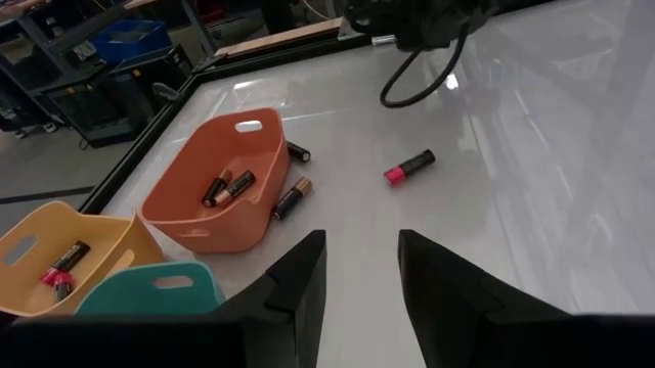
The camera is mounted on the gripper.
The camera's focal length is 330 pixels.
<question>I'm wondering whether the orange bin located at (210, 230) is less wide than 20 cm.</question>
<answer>Yes.</answer>
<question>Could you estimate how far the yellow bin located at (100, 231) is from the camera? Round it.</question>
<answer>Roughly 35 cm.</answer>
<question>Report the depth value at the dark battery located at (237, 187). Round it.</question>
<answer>Roughly 35 cm.</answer>
